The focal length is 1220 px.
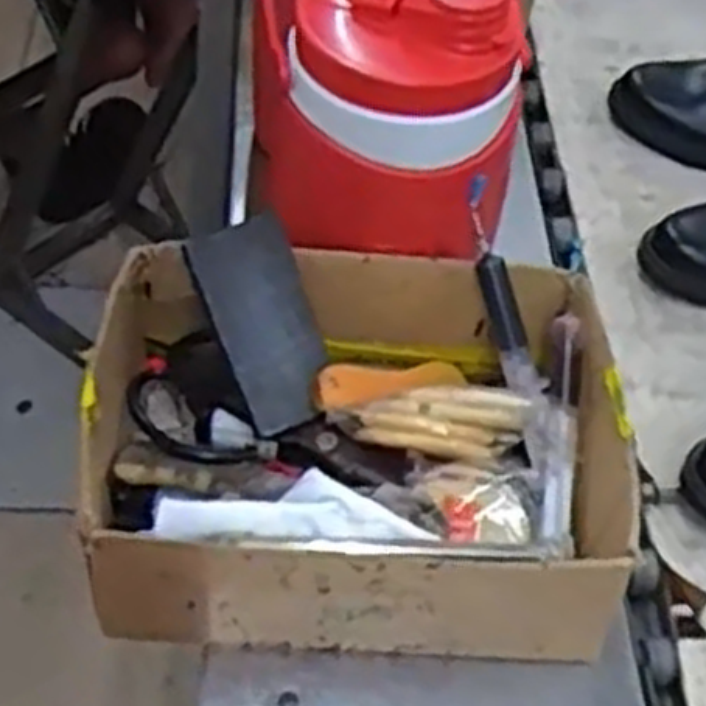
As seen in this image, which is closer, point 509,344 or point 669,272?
point 509,344

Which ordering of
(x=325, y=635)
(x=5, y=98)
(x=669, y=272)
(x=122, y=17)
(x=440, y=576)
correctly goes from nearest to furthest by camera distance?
1. (x=440, y=576)
2. (x=325, y=635)
3. (x=669, y=272)
4. (x=122, y=17)
5. (x=5, y=98)

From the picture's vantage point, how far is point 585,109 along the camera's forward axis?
99.3cm

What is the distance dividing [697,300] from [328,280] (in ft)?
1.019

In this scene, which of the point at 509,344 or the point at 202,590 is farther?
the point at 509,344

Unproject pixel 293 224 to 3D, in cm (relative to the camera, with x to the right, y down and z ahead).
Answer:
(-3.6, -7.6, 71.9)

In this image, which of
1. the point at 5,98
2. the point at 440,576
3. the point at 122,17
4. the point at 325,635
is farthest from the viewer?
the point at 5,98

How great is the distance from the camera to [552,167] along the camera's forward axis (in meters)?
0.952

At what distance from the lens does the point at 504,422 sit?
0.647m

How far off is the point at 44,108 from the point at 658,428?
0.946m

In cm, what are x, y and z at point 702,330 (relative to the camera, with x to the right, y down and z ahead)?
(24.7, -1.6, 86.1)

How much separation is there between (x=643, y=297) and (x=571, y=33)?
0.298m

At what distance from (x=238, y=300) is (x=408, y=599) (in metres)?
0.185

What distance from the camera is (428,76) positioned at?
0.638 metres

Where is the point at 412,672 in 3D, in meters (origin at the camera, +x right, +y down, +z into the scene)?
(0.032, 0.168, 0.654)

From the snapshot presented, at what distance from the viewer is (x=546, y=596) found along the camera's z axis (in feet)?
1.969

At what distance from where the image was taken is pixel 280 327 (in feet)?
2.231

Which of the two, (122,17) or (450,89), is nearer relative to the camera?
(450,89)

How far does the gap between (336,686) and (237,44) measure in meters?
0.512

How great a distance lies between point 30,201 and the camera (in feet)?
5.080

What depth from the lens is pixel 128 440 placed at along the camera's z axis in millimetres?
682

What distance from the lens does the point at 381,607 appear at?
0.602 meters

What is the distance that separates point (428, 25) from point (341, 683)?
34.6 centimetres
